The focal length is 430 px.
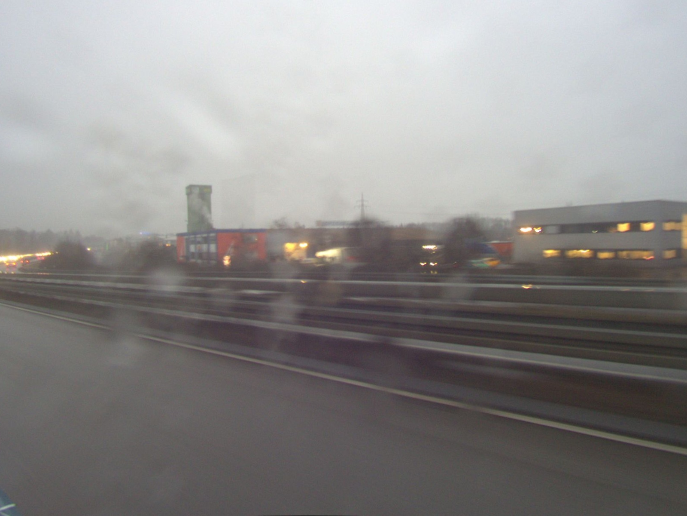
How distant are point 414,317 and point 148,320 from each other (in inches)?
299

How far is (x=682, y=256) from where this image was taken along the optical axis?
74.6 ft

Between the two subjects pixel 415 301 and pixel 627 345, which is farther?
pixel 415 301

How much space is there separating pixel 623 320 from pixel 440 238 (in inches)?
1664

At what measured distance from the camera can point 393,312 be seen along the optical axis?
259 inches

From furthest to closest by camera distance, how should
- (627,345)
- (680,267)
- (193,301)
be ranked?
(680,267)
(193,301)
(627,345)

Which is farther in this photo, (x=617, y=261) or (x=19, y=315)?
(x=617, y=261)

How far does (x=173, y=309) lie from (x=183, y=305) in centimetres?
28

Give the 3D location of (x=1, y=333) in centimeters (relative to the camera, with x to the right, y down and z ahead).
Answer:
(-793, 169, 936)

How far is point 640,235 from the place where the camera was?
61.4 meters

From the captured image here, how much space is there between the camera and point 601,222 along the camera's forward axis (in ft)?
214

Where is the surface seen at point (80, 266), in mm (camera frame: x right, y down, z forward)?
(-35265, 1105, 54957)

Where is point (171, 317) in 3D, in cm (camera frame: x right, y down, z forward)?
(-462, 156, 1116)

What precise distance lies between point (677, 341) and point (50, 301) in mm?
19556

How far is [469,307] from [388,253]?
24571 millimetres

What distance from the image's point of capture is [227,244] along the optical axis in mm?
76330

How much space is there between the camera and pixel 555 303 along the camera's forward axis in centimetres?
517

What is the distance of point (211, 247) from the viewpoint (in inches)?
3058

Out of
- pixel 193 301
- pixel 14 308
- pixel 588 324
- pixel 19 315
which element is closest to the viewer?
pixel 588 324

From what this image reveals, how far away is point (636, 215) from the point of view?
2425 inches

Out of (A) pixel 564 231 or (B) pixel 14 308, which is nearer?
(B) pixel 14 308

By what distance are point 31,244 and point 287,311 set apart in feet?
14.7

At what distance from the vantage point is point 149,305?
10435mm
